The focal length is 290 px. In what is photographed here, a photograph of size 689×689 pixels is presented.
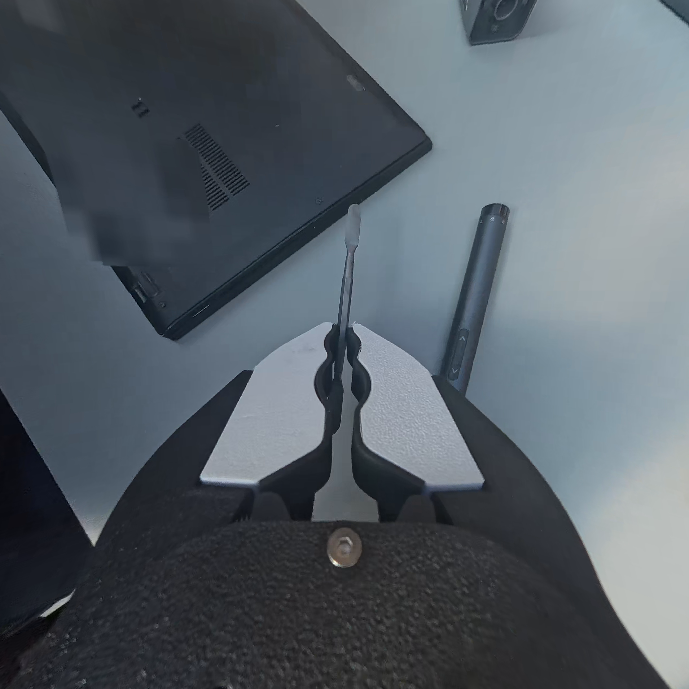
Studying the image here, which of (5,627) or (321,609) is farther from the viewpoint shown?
(5,627)

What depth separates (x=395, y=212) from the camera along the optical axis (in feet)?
0.64

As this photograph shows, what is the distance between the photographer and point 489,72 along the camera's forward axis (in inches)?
8.23

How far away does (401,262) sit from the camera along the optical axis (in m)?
0.19

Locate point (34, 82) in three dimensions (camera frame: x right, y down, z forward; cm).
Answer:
(-21.4, -18.0, 20.0)

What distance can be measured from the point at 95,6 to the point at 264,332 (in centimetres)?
26.9

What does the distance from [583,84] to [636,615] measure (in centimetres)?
33.2

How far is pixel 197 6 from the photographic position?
0.678 feet

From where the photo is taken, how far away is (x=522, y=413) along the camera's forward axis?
0.17 meters

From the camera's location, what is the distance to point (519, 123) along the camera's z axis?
0.663 feet

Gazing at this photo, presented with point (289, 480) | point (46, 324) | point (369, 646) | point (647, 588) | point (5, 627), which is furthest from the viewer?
point (5, 627)

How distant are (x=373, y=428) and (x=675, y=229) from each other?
0.828 feet

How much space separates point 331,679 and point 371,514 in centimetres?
14.2

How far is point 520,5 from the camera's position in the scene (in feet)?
0.64

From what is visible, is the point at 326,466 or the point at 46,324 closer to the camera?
the point at 326,466

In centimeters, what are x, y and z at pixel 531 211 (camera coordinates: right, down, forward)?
(12.4, -8.8, 19.2)

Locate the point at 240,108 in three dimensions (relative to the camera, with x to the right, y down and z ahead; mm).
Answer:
(-69, -156, 192)

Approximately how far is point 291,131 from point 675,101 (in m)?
0.27

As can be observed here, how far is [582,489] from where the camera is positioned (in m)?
0.17

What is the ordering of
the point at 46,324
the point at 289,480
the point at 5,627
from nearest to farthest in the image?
1. the point at 289,480
2. the point at 46,324
3. the point at 5,627

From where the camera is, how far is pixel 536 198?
0.19m

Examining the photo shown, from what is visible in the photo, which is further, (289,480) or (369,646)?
(289,480)

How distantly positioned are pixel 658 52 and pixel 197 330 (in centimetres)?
37.5
